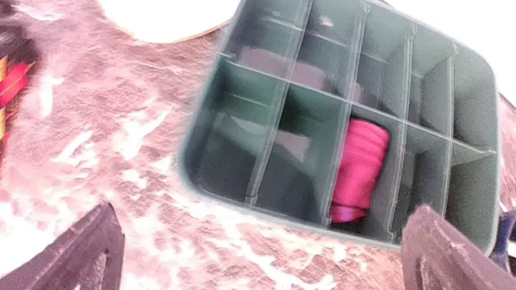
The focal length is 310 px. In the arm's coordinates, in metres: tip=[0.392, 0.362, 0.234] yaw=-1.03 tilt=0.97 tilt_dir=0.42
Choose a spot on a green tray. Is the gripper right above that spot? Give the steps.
Green tray: at (314, 56)
Where the gripper would land: (220, 225)
Error right in the image ~ 0.101 m
Error up in the image ~ 0.192 m
Image right, in the arm's axes = (cos(yaw), sin(yaw)) = (cos(-1.03), sin(-1.03)) = (0.515, -0.857)
Image up, in the arm's axes = (-sin(yaw), cos(yaw)) = (0.857, 0.515)
Move = error right * image right + error up * image up = 0.101 * (0.515, -0.857) + 0.192 * (0.857, 0.515) = (0.217, 0.012) m
Goal = tip + move = (0.392, 0.362) + (0.217, 0.012) = (0.609, 0.374) m
Distance to move = sqrt(0.217**2 + 0.012**2) = 0.217 m
Lined up (within 0.02 m)? 0.217 >= 0.02, so no
